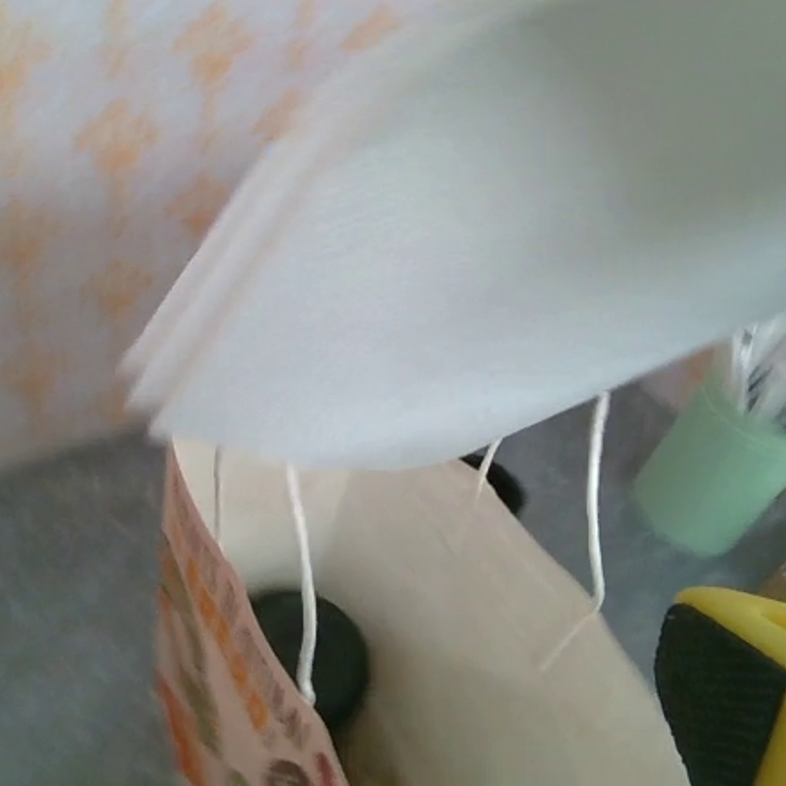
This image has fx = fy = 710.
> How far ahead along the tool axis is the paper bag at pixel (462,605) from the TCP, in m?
0.189 m
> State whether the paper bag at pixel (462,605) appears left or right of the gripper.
right
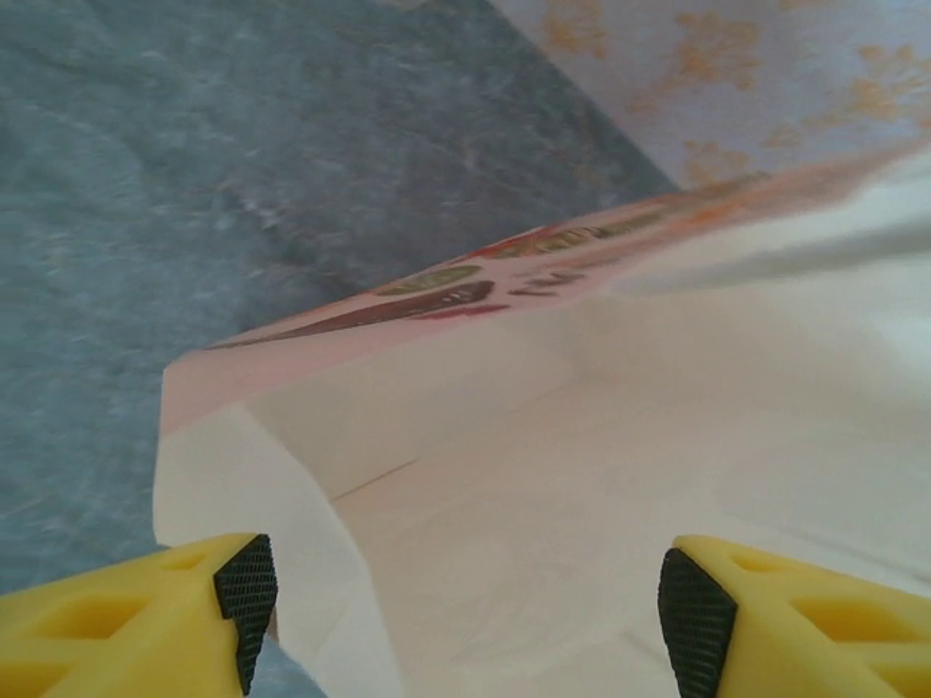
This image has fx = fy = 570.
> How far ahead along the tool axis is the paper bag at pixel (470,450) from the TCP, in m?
0.143 m
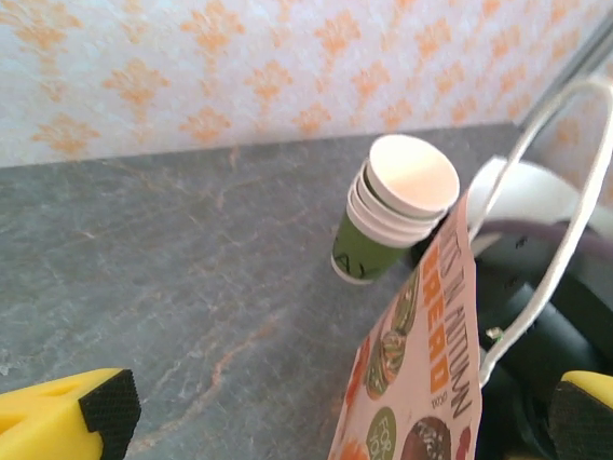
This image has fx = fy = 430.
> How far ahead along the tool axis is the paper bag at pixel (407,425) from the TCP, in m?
0.082 m
